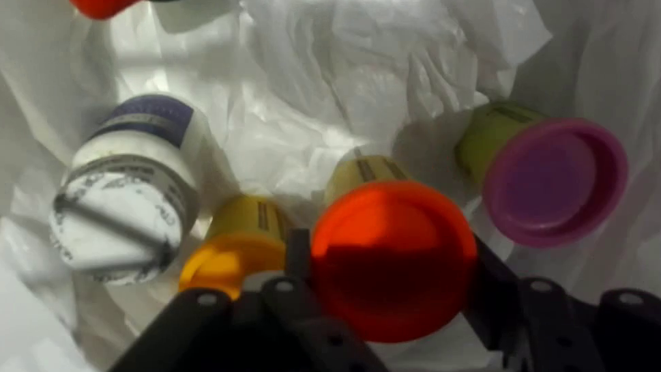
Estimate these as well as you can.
- What's the z-distance of the orange-lidded yellow tub seen at (237, 244) from the camera, in cm? Use a full sentence.
- Relative to the camera, the orange-lidded yellow tub seen at (237, 244) sits at a depth of 18.8cm.
- depth of the lid seen at (394, 257)
(Unit: cm) Use a full sentence.
- The lid seen at (394, 257) has a depth from the camera of 14.7cm.
- Looking at this photo, what's the depth of the surface at (167, 184), in cm? Use a full sentence.
- Measured from the camera, the surface at (167, 184) is 14.9cm away.
- what is distance of the surface at (227, 56) to the camera
(Unit: cm) Use a full sentence.
- The surface at (227, 56) has a depth from the camera of 19.9cm.
- Estimate the distance from the camera to the surface at (293, 327). (Unit: cm) Use a full sentence.
- The range from the camera to the surface at (293, 327) is 10.1cm.
- How far does the camera sit from the surface at (138, 366), in cm? Use a full sentence.
- The z-distance from the camera to the surface at (138, 366) is 9.1cm.
- What's the depth to the surface at (285, 89), in cm? Use a full sentence.
- The camera's distance to the surface at (285, 89) comes out to 20.9cm.
- Work out how far the surface at (580, 89) is from the camera's viewpoint. (Unit: cm) Use a full sentence.
- In camera coordinates, the surface at (580, 89) has a depth of 20.6cm.
